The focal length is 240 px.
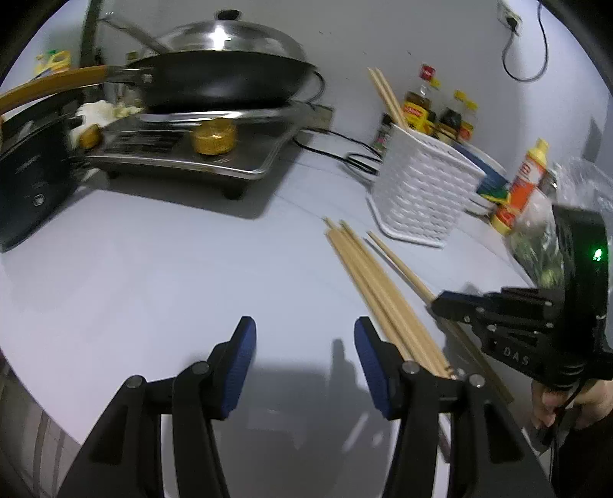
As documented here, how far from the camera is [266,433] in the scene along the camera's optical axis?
10.8cm

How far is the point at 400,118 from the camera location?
8.89 inches

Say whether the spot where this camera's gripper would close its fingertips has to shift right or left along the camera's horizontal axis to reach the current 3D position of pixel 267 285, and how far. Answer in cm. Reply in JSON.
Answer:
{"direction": "left", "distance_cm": 2.8}

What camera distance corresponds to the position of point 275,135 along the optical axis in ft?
0.712

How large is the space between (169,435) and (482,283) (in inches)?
13.83

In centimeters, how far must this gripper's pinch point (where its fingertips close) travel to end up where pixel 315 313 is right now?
4.5

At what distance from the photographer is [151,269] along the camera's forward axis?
171mm

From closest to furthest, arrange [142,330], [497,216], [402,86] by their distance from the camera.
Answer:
[142,330]
[497,216]
[402,86]

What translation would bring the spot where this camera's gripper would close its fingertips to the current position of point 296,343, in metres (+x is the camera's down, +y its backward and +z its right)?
(0.021, -0.024, -0.004)

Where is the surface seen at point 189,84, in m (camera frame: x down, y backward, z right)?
(-0.205, -0.190, -0.132)

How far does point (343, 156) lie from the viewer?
1.447ft

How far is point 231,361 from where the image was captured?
0.081 metres

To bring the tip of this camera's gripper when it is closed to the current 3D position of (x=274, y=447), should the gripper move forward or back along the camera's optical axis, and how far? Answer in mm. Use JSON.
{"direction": "back", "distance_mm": 28}

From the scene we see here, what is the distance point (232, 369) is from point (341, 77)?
0.646 metres

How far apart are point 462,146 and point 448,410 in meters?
0.522

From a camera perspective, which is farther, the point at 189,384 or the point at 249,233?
the point at 249,233

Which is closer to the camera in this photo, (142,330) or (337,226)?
(142,330)

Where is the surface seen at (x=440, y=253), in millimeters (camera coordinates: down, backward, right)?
(-10, -264, 175)

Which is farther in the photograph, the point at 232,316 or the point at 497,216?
the point at 497,216

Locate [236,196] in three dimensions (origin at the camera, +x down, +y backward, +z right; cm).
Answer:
(-7.5, -25.8, -7.7)

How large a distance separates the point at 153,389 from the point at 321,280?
0.154 metres

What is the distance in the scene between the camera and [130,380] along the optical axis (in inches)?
2.41

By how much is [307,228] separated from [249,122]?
154 mm

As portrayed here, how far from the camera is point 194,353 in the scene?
0.133 metres

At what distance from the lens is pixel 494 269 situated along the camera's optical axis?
27.1cm

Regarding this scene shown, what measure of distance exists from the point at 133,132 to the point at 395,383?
0.353 m

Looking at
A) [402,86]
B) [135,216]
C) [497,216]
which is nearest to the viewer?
[135,216]
